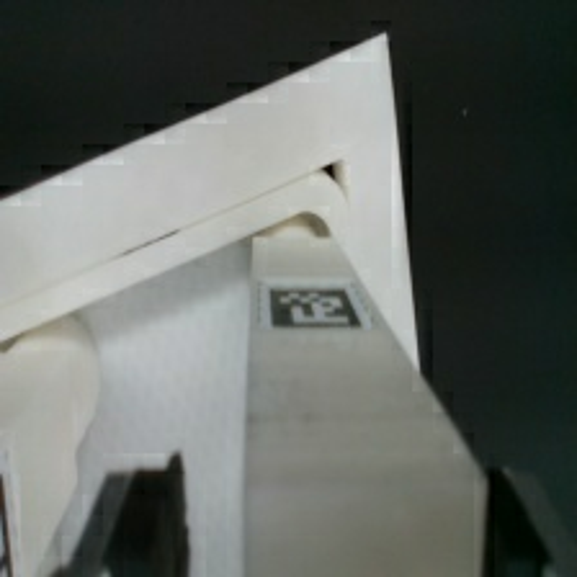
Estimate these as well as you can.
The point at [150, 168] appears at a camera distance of 14.5cm.
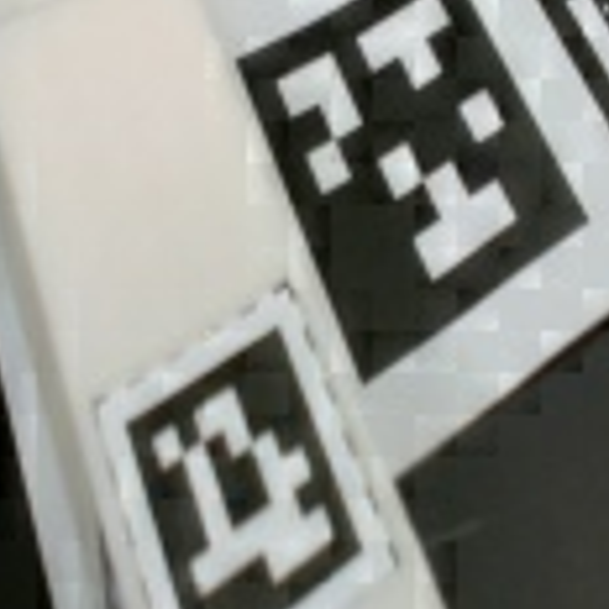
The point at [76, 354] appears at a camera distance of 9.4cm.
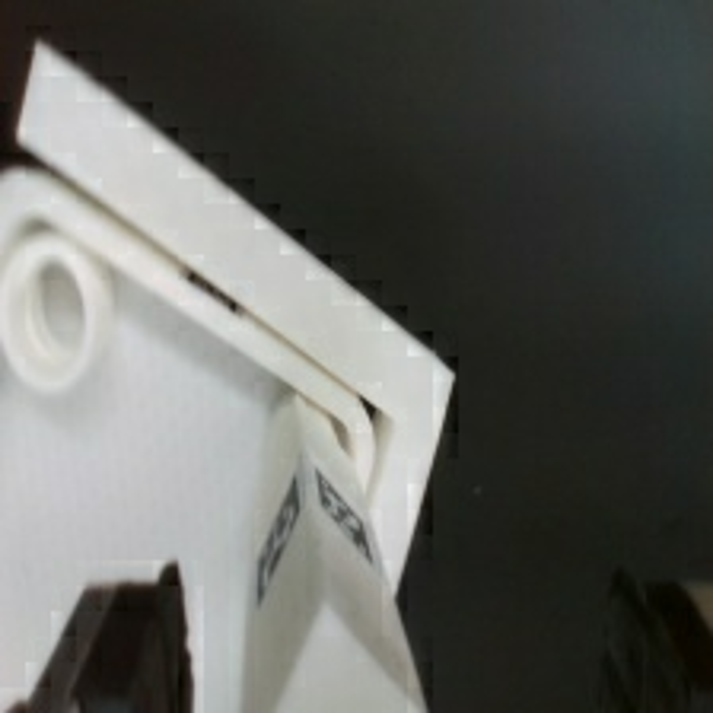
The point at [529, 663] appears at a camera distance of 27.2cm.
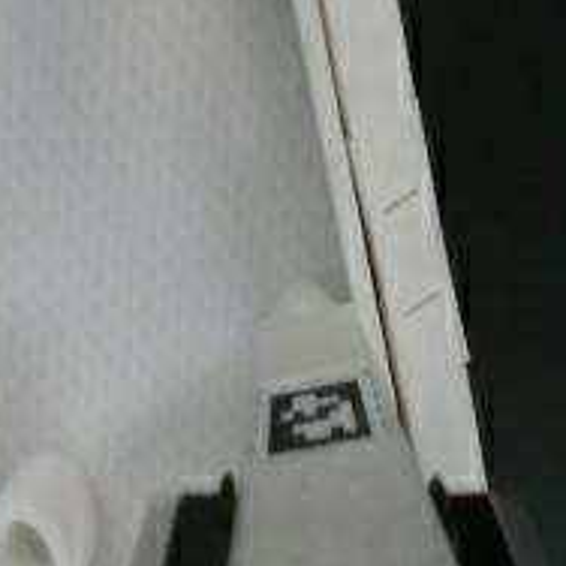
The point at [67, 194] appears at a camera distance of 16.9cm.
